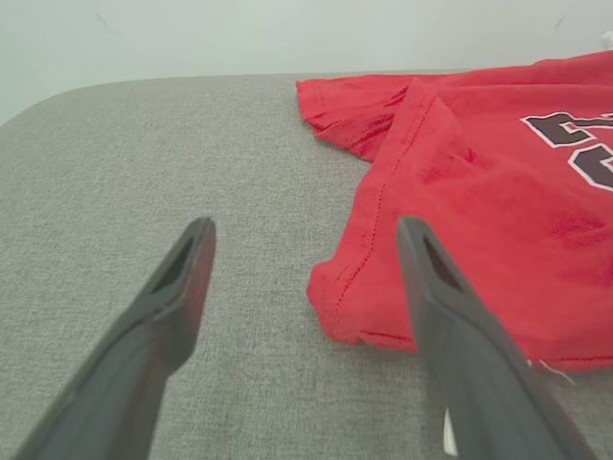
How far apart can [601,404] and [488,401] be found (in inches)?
5.01

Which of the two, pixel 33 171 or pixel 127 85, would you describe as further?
pixel 127 85

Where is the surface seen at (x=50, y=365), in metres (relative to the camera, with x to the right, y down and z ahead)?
(-0.110, 0.059, 0.189)

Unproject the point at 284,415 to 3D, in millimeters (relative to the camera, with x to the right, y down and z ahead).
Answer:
(-8, 70, 168)

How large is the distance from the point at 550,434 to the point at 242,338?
0.145 metres

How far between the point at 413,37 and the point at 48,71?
50.5 centimetres

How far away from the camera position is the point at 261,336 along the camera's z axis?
19.1 centimetres

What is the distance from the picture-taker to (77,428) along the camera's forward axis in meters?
0.060

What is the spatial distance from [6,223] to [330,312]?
0.704 feet

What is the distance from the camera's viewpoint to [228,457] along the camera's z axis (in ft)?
0.523

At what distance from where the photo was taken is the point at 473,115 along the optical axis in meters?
0.313

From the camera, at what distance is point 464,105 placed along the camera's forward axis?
31.9cm

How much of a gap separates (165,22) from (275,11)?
0.146 m

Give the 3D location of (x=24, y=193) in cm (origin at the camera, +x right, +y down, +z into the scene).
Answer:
(-18.6, -2.4, 28.7)

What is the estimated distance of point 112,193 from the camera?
27.5cm

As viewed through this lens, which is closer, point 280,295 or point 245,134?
point 280,295

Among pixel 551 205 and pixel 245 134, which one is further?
pixel 245 134

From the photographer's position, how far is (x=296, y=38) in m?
0.573

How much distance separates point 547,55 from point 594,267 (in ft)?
1.600

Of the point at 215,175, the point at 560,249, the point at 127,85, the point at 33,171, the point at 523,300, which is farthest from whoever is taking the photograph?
the point at 127,85

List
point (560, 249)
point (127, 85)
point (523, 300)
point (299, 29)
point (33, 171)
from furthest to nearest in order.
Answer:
point (299, 29) → point (127, 85) → point (33, 171) → point (560, 249) → point (523, 300)

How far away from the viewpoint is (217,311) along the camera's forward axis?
0.661 feet

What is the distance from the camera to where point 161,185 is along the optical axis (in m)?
0.276
